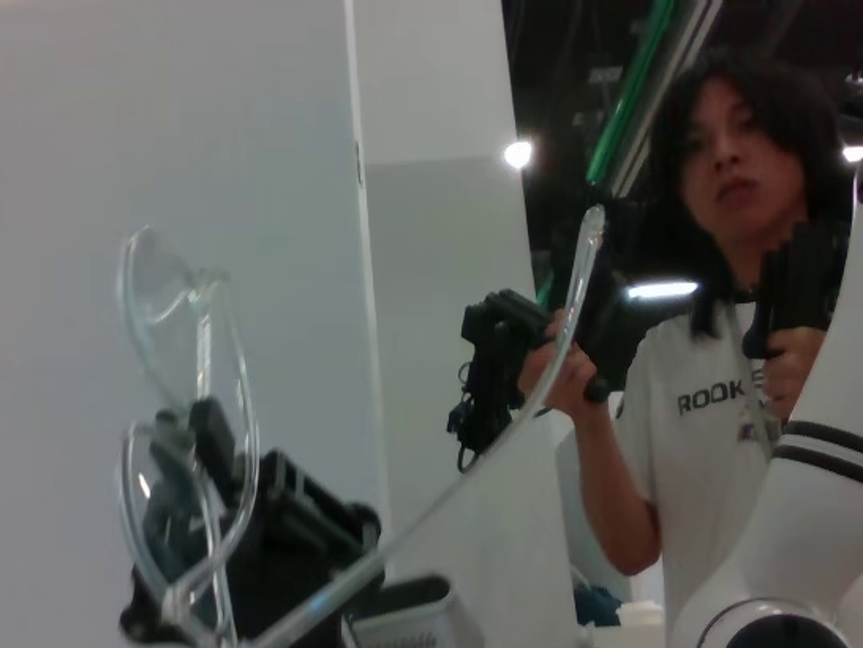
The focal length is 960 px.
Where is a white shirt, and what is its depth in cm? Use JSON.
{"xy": [685, 430], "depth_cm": 113.8}
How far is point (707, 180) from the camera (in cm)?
114.7
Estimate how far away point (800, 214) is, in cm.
111.0
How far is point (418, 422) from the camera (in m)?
2.030
